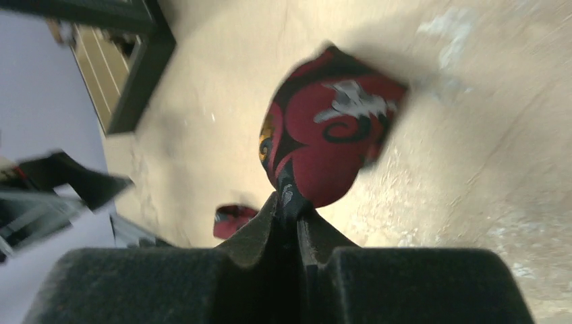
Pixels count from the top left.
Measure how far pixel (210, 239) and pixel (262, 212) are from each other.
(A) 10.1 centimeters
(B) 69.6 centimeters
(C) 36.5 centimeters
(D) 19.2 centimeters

C

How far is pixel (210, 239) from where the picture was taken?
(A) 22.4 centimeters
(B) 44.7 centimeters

B

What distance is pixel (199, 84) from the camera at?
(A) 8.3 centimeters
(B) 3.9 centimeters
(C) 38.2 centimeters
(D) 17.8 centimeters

C

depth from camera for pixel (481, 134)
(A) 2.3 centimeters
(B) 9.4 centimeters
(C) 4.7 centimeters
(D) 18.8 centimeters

D

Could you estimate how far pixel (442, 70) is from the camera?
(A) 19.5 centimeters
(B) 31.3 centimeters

A

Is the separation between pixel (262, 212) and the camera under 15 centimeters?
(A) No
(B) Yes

B

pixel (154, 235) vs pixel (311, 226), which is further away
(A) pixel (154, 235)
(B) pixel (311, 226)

A

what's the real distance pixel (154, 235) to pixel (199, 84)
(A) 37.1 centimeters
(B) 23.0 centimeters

A

